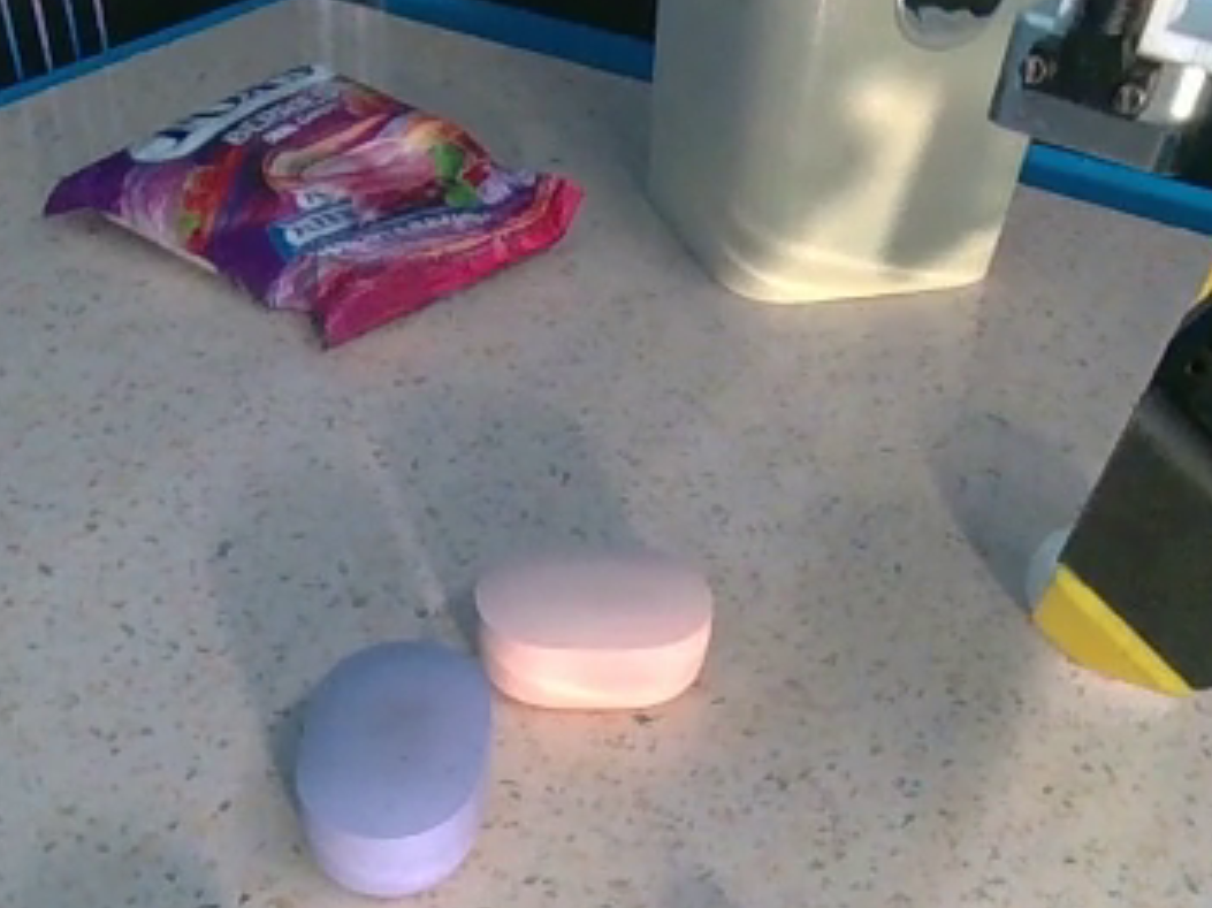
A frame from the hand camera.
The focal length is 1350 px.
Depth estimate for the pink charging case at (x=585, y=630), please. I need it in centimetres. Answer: 32.2 cm.
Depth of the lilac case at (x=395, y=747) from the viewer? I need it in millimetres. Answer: 288 mm.
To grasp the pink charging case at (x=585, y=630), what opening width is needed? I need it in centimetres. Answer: 5.5 cm.
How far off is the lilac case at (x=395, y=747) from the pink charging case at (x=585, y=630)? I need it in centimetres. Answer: 5.7 cm.
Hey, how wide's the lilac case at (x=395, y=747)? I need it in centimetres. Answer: 4.0 cm.
